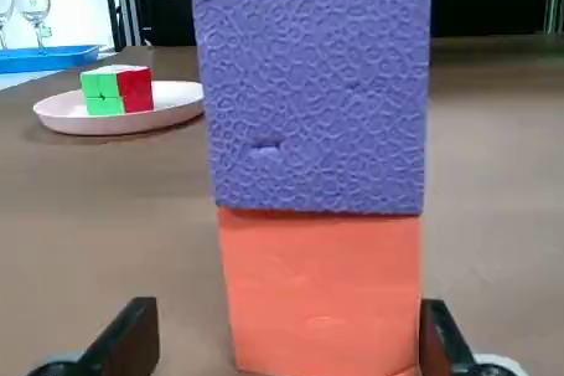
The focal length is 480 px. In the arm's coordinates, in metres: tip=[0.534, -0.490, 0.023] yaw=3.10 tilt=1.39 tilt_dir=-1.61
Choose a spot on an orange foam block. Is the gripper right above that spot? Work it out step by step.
Orange foam block: at (322, 302)
Going straight down, the gripper lands at: (291, 308)
Gap right in the picture ≈ 0.010 m
Gap up in the picture ≈ -0.005 m
Picture right, in the arm's axes = (cos(yaw), sin(yaw)) = (cos(3.10), sin(3.10)) = (-0.999, 0.042)
Picture up, in the arm's axes = (-sin(yaw), cos(yaw)) = (-0.042, -0.999)
Move = gap right × picture right + gap up × picture up = 0.010 × (-0.999, 0.042) + (-0.005) × (-0.042, -0.999) = (-0.010, 0.005) m
Goal = tip + move = (0.534, -0.490) + (-0.010, 0.005) = (0.524, -0.485) m
Distance to move = √((-0.010)² + 0.005²) = 0.011 m
Lined up (within 0.02 m)? 0.011 < 0.02, so yes
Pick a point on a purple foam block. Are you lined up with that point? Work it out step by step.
Purple foam block: at (311, 96)
Going straight down, the gripper lands at: (291, 308)
Gap right in the picture ≈ 0.010 m
Gap up in the picture ≈ -0.009 m, ignoring height (the point only appears above the landing spot because of the viewpoint)
Picture right, in the arm's axes = (cos(yaw), sin(yaw)) = (cos(3.10), sin(3.10)) = (-0.999, 0.042)
Picture up, in the arm's axes = (-sin(yaw), cos(yaw)) = (-0.042, -0.999)
Move = gap right × picture right + gap up × picture up = 0.010 × (-0.999, 0.042) + (-0.009) × (-0.042, -0.999) = (-0.010, 0.009) m
Goal = tip + move = (0.534, -0.490) + (-0.010, 0.009) = (0.524, -0.481) m
Distance to move = √((-0.010)² + 0.009²) = 0.013 m
Lined up (within 0.02 m)? 0.013 < 0.02, so yes
